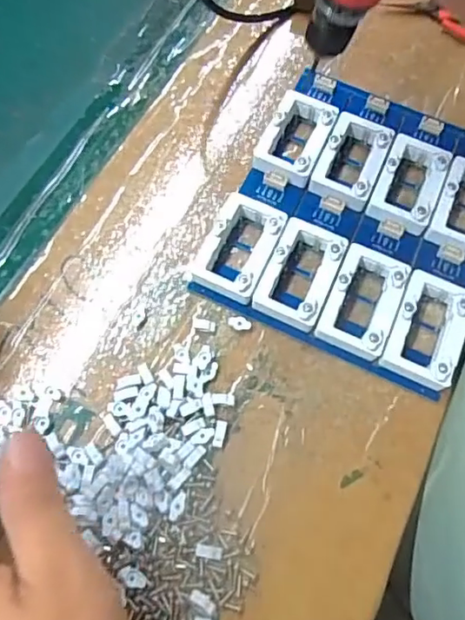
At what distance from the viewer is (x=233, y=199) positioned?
0.34m

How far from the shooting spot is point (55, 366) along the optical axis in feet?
1.07

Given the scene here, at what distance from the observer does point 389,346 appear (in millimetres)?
311

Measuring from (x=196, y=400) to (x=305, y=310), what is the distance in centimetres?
8.0

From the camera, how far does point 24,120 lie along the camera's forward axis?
1.262ft

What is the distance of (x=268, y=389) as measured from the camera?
12.68 inches

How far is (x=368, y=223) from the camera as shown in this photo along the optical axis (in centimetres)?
35.0

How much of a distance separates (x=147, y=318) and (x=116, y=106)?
162 mm

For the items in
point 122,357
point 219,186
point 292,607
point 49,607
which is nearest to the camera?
point 49,607

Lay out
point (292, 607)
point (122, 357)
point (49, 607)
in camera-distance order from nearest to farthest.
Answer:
point (49, 607), point (292, 607), point (122, 357)

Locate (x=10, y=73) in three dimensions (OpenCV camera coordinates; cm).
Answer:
(-16.8, -18.0, 40.0)

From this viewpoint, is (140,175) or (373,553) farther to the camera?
(140,175)

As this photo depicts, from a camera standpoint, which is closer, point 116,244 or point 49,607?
point 49,607

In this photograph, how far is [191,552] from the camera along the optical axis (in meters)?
0.30

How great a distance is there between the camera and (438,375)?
304 millimetres

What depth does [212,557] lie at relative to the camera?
0.29 m

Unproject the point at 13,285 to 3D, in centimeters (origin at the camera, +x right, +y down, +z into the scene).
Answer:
(-13.4, -1.7, 34.2)

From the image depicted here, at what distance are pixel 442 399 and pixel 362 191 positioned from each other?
135 mm

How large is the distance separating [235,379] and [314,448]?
0.06 meters

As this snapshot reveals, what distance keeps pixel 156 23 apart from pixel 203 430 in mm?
307

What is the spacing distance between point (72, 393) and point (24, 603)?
0.12 metres

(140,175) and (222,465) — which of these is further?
(140,175)

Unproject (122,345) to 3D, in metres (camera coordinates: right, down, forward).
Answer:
(-0.064, 0.019, 0.328)
